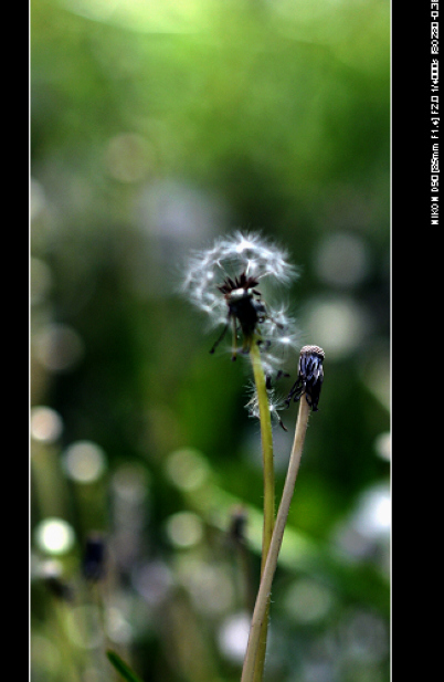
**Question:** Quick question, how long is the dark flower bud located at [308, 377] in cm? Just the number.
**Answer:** 1.9

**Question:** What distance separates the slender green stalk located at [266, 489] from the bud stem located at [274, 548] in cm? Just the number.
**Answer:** 1.7

